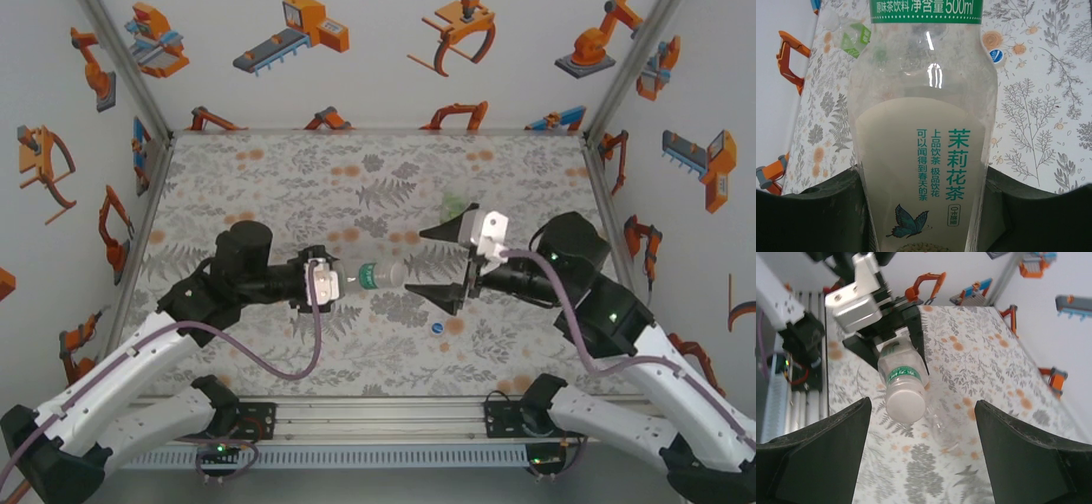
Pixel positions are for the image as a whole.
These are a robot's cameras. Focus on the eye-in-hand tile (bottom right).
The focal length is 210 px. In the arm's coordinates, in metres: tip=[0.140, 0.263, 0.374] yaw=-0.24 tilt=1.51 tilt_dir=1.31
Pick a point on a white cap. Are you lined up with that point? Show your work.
White cap: at (905, 403)
Spot straight below the gripper: (885, 486)
Offset right in the image ≈ -0.008 m (as if seen from straight overhead; perspective puts the point's pixel right of the landing spot)
Offset up in the image ≈ 0.020 m
Image right, in the arm's axes = (cos(yaw), sin(yaw)) = (cos(-0.24), sin(-0.24)) = (0.971, -0.238)
Image up, in the arm's axes = (-sin(yaw), cos(yaw)) = (0.238, 0.971)
Move = offset right * image right + offset up * image up = -0.008 * (0.971, -0.238) + 0.020 * (0.238, 0.971) = (-0.003, 0.021) m
Target = tip + move = (0.140, 0.263) + (-0.003, 0.021) = (0.137, 0.284) m
Length of the move = sqrt((-0.003)^2 + 0.021^2) = 0.021 m
Lined up (within 0.02 m)? 0.021 >= 0.02, so no
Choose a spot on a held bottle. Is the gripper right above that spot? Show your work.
Held bottle: at (901, 365)
Spot straight below the gripper: (885, 486)
Offset right in the image ≈ -0.013 m (as if seen from straight overhead; perspective puts the point's pixel right of the landing spot)
Offset up in the image ≈ 0.083 m
Image right, in the arm's axes = (cos(yaw), sin(yaw)) = (cos(-0.24), sin(-0.24)) = (0.971, -0.238)
Image up, in the arm's axes = (-sin(yaw), cos(yaw)) = (0.238, 0.971)
Move = offset right * image right + offset up * image up = -0.013 * (0.971, -0.238) + 0.083 * (0.238, 0.971) = (0.007, 0.084) m
Target = tip + move = (0.140, 0.263) + (0.007, 0.084) = (0.147, 0.347) m
Length of the move = sqrt(0.007^2 + 0.084^2) = 0.084 m
Lined up (within 0.02 m)? 0.084 >= 0.02, so no
